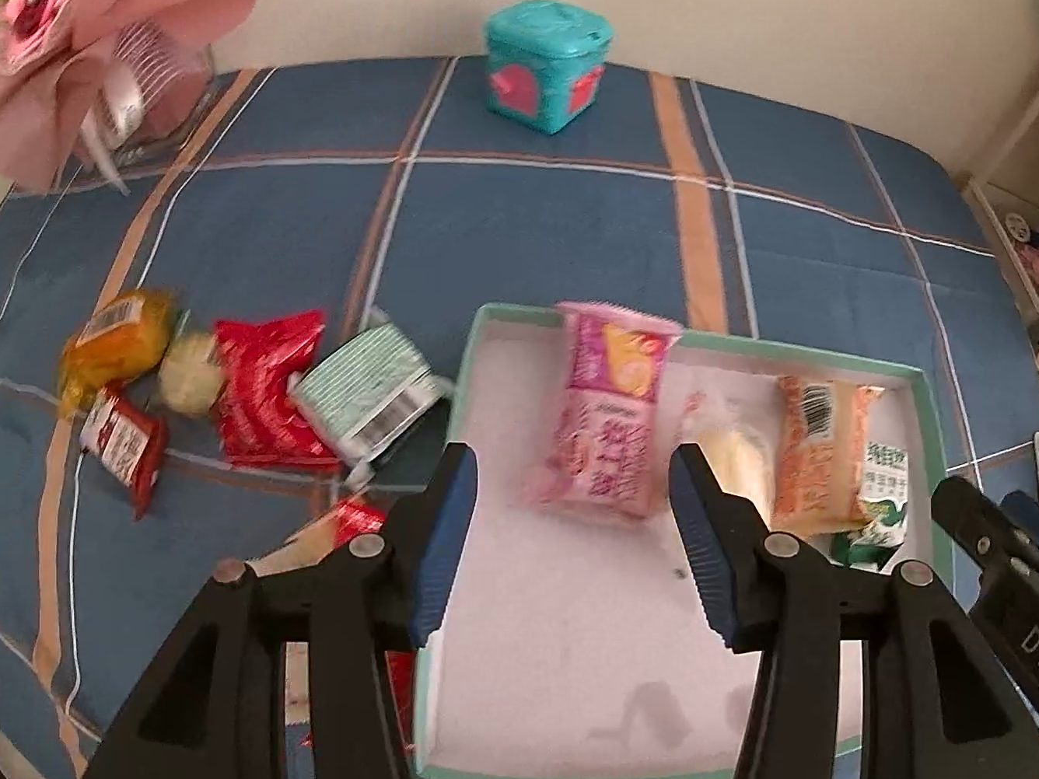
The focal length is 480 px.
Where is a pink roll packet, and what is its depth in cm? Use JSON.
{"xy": [599, 466], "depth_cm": 20.2}
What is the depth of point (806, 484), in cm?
20.9
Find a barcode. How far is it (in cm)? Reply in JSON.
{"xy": [815, 400], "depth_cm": 23.5}
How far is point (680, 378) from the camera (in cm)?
26.5
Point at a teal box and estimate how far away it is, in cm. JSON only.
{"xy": [547, 49], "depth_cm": 28.8}
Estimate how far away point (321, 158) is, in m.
0.31
